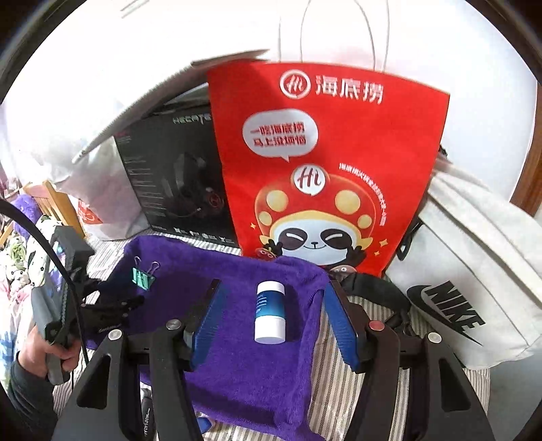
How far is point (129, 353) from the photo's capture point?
0.057m

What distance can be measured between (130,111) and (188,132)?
0.319 ft

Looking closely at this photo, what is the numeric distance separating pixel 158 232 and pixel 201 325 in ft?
1.239

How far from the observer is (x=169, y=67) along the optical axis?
0.235 metres

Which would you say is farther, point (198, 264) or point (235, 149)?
point (198, 264)

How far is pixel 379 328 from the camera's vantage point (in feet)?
0.229

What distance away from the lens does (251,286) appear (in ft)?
0.950

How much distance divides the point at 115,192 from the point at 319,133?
14.05 inches

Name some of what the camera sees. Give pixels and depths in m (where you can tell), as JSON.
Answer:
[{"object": "white Nike bag", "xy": [474, 291]}, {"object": "clip", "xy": [143, 277], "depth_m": 0.283}, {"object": "bottle", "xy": [270, 312], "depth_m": 0.229}, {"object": "red panda-print bag", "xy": [325, 176], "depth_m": 0.204}, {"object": "black headset box", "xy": [176, 183], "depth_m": 0.282}]

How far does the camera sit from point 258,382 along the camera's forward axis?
19.6 centimetres

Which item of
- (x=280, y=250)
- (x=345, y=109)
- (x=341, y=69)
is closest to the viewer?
(x=341, y=69)

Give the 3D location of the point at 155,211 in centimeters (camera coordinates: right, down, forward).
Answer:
(-22.3, -3.5, 34.1)

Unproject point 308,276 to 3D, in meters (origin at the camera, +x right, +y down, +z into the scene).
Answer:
(0.042, 0.061, 0.263)

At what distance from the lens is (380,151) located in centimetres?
16.9

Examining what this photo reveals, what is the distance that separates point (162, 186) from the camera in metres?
0.292

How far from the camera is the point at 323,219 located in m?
0.235

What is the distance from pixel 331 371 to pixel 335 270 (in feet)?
0.469

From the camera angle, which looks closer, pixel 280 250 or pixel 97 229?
pixel 280 250
